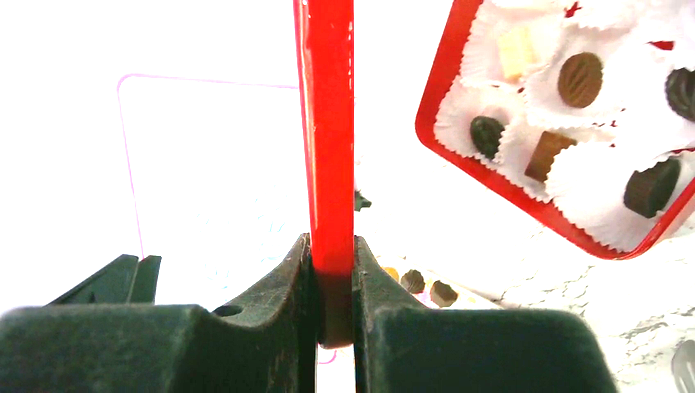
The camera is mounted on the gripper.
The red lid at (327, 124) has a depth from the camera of 8.8 centimeters.
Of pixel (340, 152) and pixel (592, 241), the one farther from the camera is pixel (592, 241).
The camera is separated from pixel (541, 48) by 25.5 centimeters.
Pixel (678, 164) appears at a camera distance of 20.4 centimeters.
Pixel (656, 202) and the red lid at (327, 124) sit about 22.6 centimeters from each other.
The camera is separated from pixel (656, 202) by 21.0 centimeters.
